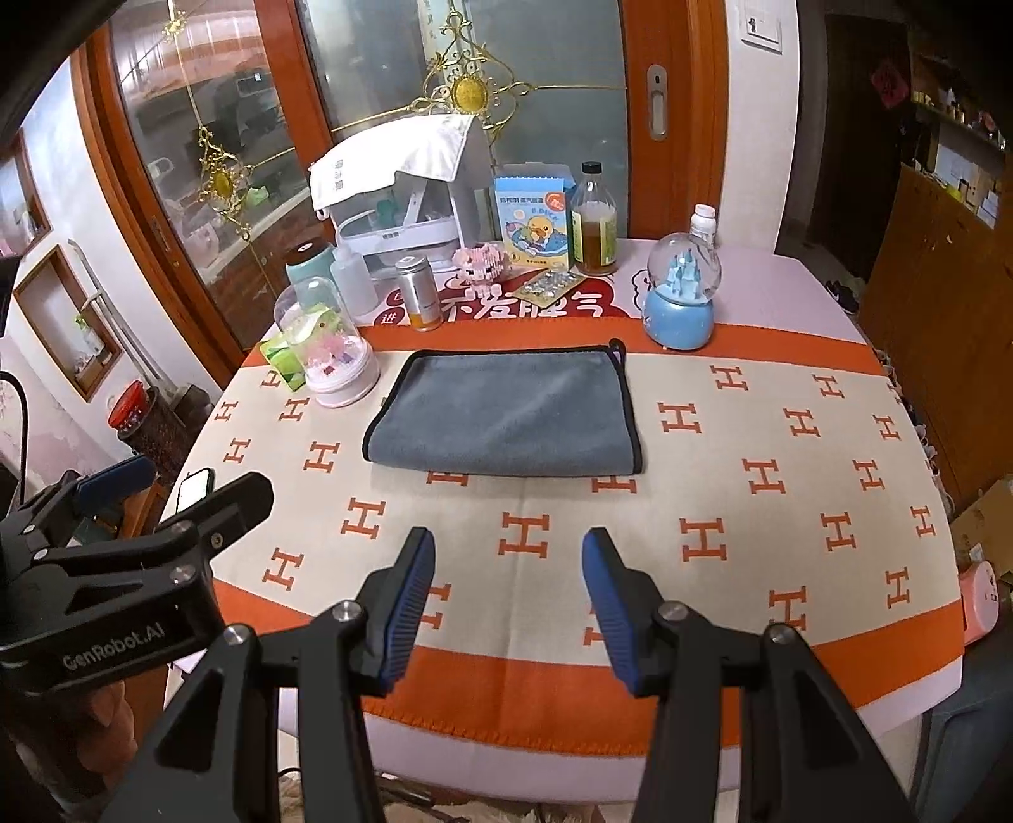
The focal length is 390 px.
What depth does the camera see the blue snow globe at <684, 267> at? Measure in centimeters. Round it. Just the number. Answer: 42
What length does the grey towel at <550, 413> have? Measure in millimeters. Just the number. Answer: 299
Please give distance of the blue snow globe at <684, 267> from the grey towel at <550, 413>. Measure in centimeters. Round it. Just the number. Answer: 25
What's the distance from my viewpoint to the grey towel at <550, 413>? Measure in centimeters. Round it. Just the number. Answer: 43
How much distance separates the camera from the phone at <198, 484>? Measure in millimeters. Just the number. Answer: 440
